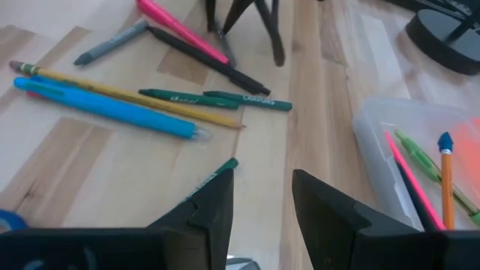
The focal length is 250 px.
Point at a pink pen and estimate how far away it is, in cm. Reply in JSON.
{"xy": [167, 21], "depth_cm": 26.5}
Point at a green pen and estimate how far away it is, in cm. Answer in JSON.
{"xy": [252, 100], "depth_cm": 23.4}
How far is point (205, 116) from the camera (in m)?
0.21
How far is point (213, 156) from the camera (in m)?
0.20
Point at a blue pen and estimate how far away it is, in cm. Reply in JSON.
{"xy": [65, 94], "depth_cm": 17.8}
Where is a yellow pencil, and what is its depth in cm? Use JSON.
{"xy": [28, 70], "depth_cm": 18.7}
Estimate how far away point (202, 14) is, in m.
0.30
